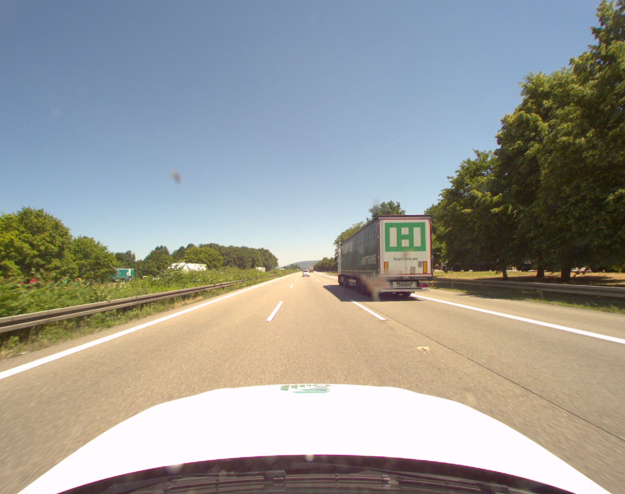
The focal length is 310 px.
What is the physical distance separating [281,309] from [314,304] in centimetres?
234

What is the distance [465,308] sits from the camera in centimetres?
1130

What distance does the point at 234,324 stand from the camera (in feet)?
28.7

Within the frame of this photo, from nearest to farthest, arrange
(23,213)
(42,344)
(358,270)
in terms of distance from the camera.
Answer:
(42,344), (358,270), (23,213)

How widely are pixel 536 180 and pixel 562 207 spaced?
796cm

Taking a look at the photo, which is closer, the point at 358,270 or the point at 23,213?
the point at 358,270

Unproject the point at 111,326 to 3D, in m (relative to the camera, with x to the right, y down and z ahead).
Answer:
(-5.86, 2.29, 8.62)

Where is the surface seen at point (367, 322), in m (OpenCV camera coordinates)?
(1.54, 2.16, 8.78)

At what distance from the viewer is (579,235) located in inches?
611

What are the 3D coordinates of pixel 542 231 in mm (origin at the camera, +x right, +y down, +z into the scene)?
(13525, -807, 18864)

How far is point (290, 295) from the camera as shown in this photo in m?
18.8

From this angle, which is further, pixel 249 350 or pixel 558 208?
pixel 558 208

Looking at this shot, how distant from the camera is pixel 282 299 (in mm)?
15926

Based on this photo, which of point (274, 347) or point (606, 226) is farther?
point (606, 226)

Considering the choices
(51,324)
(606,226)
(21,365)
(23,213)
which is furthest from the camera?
(23,213)

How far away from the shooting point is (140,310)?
10.7 metres

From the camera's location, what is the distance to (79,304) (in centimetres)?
837

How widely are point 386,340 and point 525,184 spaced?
23.5 m

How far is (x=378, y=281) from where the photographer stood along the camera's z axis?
15.4 meters

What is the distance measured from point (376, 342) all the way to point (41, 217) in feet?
148

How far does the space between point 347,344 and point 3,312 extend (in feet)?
23.5

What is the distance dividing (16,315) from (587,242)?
2139cm

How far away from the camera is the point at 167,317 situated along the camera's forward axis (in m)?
10.2
